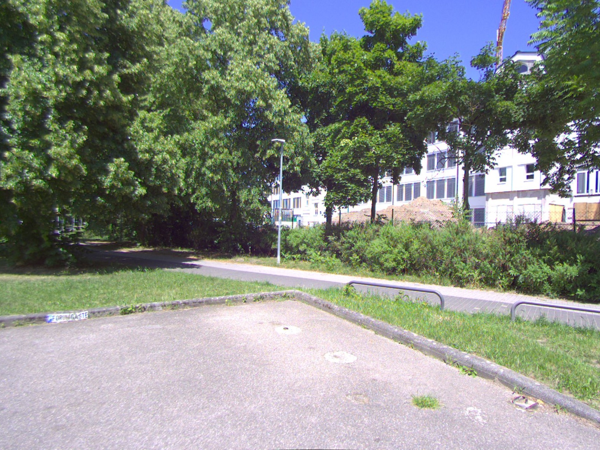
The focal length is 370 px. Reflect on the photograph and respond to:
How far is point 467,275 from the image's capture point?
10.1 m

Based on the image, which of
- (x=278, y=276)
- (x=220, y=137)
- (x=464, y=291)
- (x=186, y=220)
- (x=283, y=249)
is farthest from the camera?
(x=186, y=220)

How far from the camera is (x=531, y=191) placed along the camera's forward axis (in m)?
37.8

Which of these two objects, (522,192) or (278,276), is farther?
(522,192)

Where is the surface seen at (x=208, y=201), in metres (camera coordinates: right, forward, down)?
(-3.76, 15.48, -0.92)

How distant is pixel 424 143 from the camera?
13.6 metres

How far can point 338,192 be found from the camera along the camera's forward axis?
43.9 ft

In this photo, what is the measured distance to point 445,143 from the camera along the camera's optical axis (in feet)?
39.9

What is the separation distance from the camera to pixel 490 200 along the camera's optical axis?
42068 mm

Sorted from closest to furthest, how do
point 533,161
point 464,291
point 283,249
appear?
point 464,291
point 283,249
point 533,161

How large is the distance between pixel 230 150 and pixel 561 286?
40.3 feet

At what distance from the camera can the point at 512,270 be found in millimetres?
9736

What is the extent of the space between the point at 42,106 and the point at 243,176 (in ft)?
26.1

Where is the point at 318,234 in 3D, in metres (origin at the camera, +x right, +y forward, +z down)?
(0.74, 14.37, 0.35)

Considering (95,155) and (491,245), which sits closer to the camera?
(491,245)

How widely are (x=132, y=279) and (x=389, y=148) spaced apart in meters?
8.71

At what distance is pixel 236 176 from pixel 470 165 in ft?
30.3

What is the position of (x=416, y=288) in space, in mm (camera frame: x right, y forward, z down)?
(2600, 8092, 1347)

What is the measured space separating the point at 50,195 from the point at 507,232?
12.1m

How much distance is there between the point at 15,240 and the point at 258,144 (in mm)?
8618

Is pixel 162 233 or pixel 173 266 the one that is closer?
pixel 173 266

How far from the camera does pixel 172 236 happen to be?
2390 cm

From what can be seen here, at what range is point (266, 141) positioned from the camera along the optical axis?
15.2 metres
